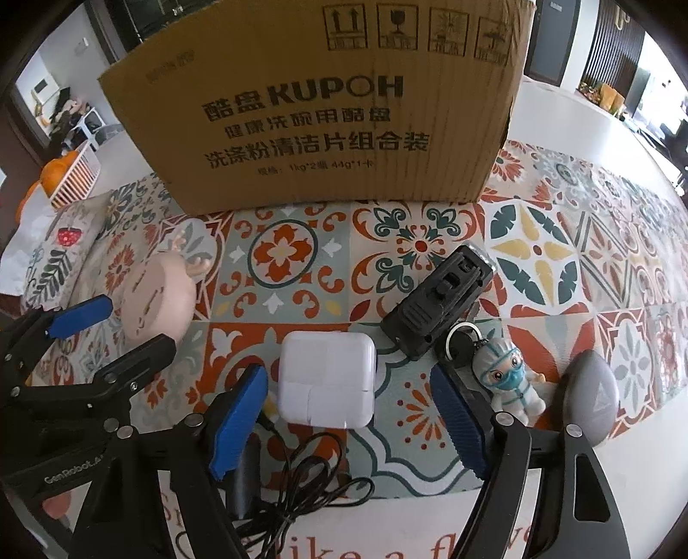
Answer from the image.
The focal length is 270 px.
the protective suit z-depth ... 106 mm
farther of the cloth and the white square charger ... the cloth
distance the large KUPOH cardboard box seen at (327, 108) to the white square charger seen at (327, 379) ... 129 mm
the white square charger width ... 44 mm
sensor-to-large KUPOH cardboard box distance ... 107 mm
